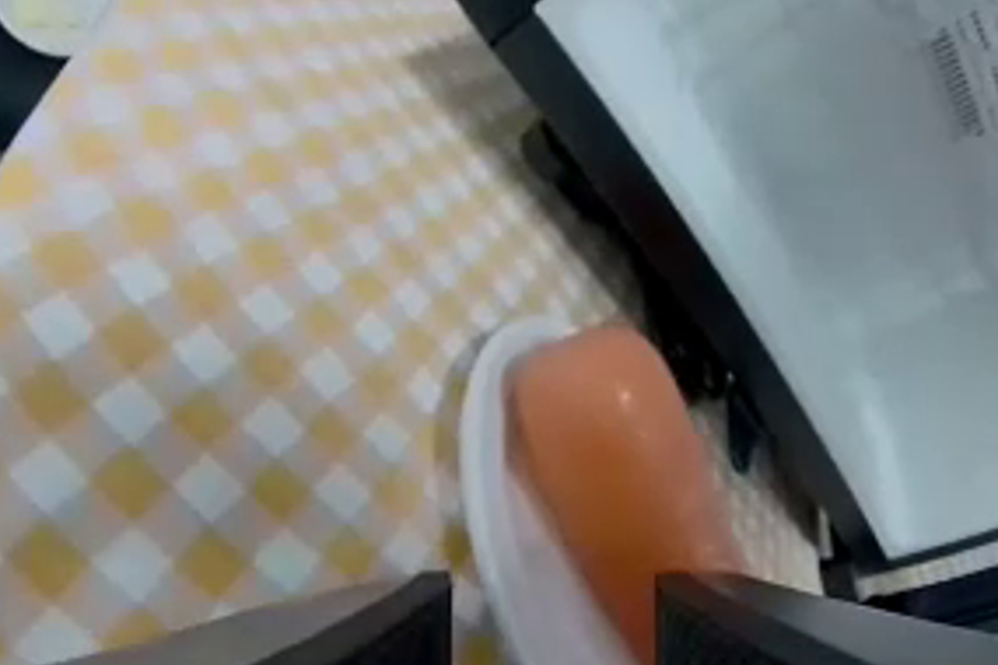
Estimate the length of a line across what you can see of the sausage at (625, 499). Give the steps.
Actual size ~ 4.7 cm
Edges: (557, 535), (712, 454)
Size in the image = sqrt((712 - 557)**2 + (535 - 454)**2) = 175 px
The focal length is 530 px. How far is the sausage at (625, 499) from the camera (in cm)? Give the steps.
Depth = focal length * actual size / size in the image = 530 * 4.7 / 175 = 14.2 cm
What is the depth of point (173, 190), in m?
0.11
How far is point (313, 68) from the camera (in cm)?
15.7
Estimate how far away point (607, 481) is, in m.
0.13
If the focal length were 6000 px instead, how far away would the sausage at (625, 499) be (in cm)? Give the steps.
Depth = focal length * actual size / size in the image = 6000 * 4.7 / 175 = 161.1 cm
